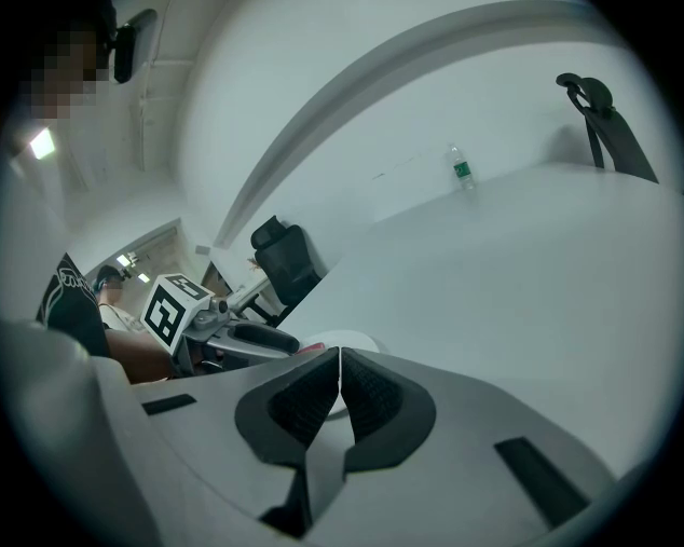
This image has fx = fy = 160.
larger camera distance the point at (x=305, y=313) or the point at (x=237, y=308) = The point at (x=237, y=308).
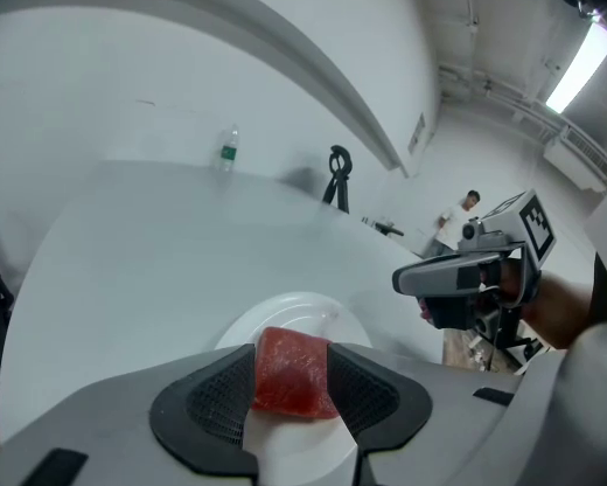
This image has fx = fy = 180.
larger camera distance the point at (x=147, y=287) or the point at (x=147, y=186) = The point at (x=147, y=186).
